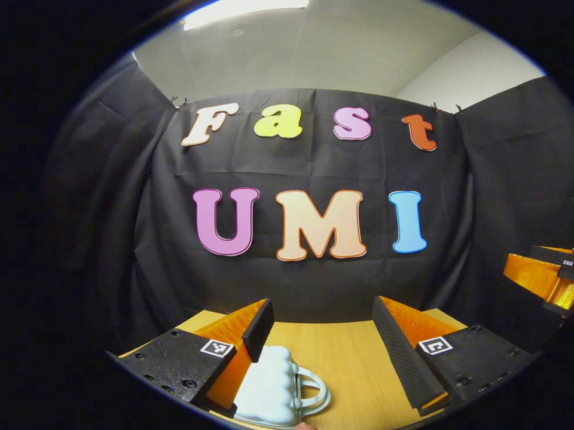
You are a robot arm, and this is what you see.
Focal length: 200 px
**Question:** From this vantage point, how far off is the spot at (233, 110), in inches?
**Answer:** Estimated at 33.3 inches.

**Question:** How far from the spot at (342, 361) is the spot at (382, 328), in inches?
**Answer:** About 19.6 inches.

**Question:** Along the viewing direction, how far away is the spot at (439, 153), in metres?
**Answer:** Depth: 0.713 metres.

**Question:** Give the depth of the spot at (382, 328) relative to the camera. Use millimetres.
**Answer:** 94 millimetres.

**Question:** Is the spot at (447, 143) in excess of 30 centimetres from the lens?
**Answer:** Yes.

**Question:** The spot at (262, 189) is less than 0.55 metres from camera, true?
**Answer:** No.

